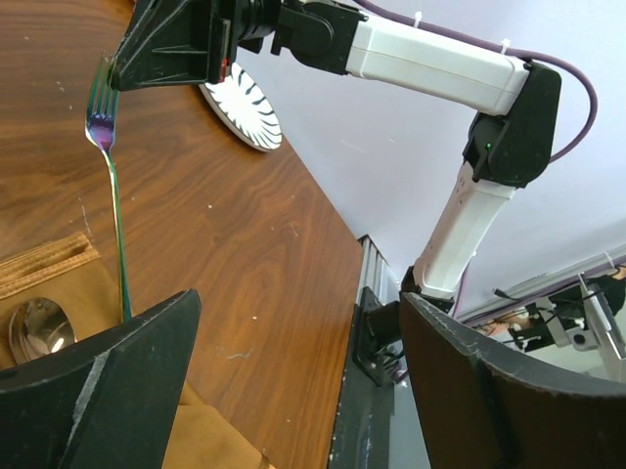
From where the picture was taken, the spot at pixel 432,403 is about 10.8 cm away.
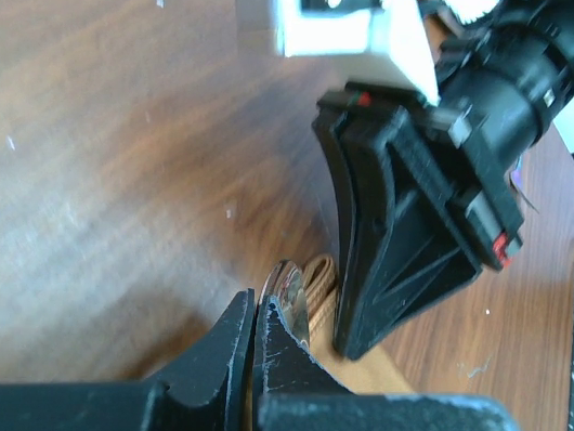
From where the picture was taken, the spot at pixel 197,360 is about 8.6 cm away.
